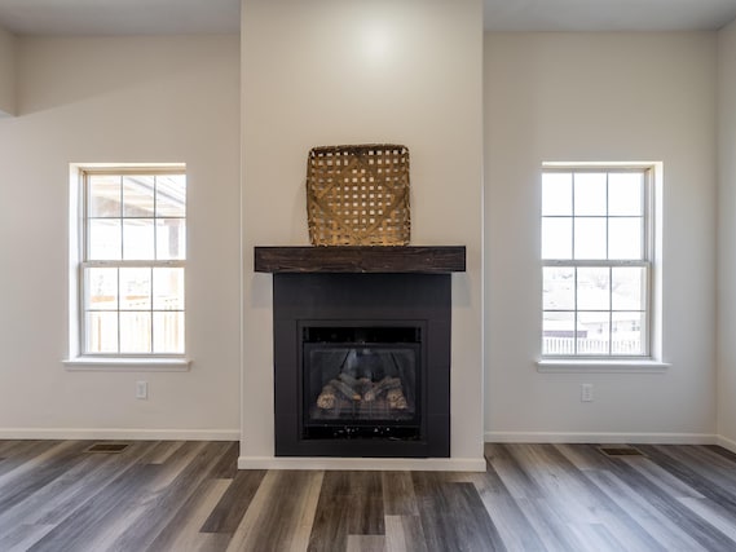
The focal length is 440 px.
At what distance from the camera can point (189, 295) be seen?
318 cm

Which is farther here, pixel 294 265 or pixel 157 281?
pixel 157 281

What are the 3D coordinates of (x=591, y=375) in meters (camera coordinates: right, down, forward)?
(1.60, 0.71, 3.16)

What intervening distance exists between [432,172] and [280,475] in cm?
205

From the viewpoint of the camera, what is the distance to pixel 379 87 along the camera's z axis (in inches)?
105

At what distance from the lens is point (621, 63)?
10.3 feet

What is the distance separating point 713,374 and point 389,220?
102 inches

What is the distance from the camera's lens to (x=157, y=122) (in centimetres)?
314

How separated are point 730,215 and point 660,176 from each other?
0.51 metres

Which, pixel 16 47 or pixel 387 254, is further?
pixel 16 47

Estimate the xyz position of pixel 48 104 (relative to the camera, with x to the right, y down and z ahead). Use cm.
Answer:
(-233, -125, 316)

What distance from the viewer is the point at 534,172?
3146 millimetres

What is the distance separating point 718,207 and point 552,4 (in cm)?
183

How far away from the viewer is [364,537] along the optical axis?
1984 mm

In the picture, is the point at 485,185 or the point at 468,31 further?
the point at 485,185

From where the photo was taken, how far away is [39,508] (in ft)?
7.30

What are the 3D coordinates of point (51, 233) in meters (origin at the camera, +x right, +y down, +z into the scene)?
(-2.33, -0.31, 3.18)

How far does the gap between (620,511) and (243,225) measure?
258 centimetres

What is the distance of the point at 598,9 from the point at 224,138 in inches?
104

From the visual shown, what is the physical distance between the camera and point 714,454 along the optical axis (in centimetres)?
297

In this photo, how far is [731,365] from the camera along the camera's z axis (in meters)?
3.04
